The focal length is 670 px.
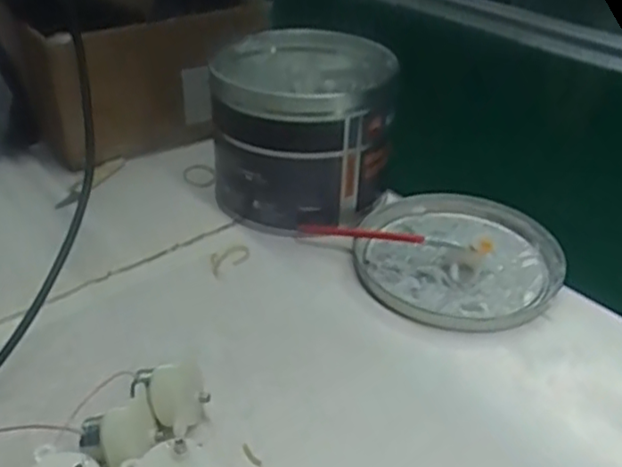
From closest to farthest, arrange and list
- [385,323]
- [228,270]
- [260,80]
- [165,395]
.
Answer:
[165,395]
[385,323]
[228,270]
[260,80]

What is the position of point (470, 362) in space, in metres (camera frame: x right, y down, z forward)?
(0.086, 0.070, 0.360)

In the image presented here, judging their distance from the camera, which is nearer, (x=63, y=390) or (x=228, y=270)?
(x=63, y=390)

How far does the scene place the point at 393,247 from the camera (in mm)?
446

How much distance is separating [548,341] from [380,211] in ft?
0.486

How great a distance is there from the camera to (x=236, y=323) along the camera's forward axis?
14.89 inches

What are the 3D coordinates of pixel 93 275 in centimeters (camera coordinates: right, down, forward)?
(-13.3, 2.6, 40.6)

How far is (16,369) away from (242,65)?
26.9 cm

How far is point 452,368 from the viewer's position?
0.356 m

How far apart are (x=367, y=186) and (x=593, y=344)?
175mm

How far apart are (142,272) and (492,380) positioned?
22.0 centimetres

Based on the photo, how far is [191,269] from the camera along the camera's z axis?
420 millimetres

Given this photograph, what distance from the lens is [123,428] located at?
0.954ft

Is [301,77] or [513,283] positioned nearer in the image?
[513,283]

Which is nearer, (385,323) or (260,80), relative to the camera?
(385,323)

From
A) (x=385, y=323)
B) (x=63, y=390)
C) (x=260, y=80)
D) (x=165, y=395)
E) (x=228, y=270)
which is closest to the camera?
(x=165, y=395)

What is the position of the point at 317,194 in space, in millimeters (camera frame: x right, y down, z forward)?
(4, -26, 439)

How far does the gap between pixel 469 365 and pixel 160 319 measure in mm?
175

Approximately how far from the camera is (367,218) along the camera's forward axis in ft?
1.510

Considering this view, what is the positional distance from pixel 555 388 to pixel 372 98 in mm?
205

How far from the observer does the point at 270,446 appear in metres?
0.311

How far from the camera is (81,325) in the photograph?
37.9 centimetres

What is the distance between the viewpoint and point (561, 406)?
13.20 inches
